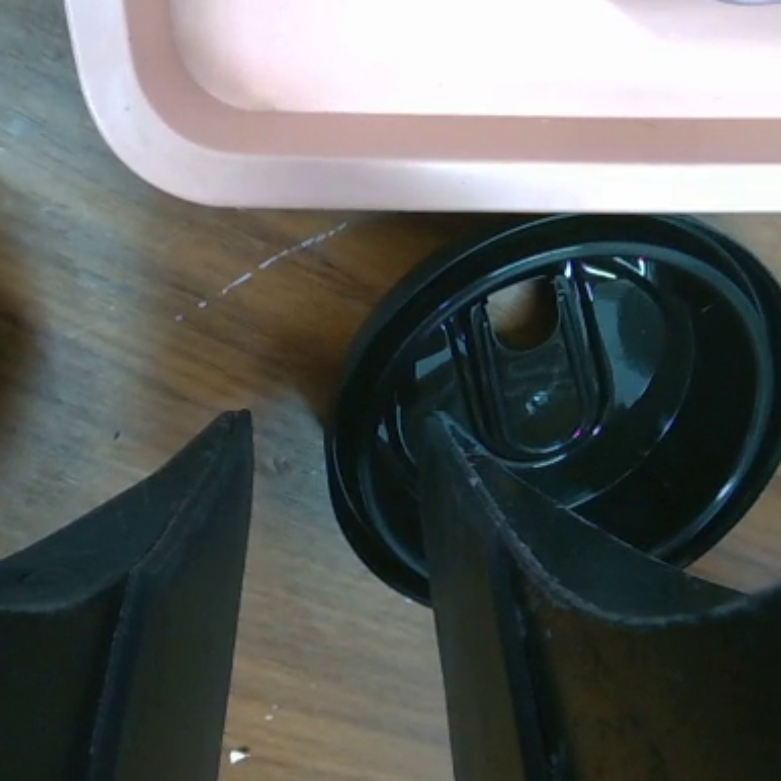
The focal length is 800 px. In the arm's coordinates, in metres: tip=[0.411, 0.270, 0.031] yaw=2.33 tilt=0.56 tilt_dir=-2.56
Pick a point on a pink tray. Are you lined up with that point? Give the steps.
Pink tray: at (486, 134)
Where the gripper would land: (331, 417)
Gap right in the picture ≈ 0.021 m
Gap up in the picture ≈ 0.054 m
Picture right, in the arm's axes = (cos(yaw), sin(yaw)) = (cos(2.33), sin(2.33)) = (-0.688, 0.725)
Picture up, in the arm's axes = (-sin(yaw), cos(yaw)) = (-0.725, -0.688)
Move = gap right × picture right + gap up × picture up = 0.021 × (-0.688, 0.725) + 0.054 × (-0.725, -0.688) = (-0.054, -0.022) m
Goal = tip + move = (0.411, 0.270) + (-0.054, -0.022) = (0.357, 0.248) m
Length of the move = √((-0.054)² + (-0.022)²) = 0.058 m
Lined up (within 0.02 m)? 0.058 ≥ 0.02, so no
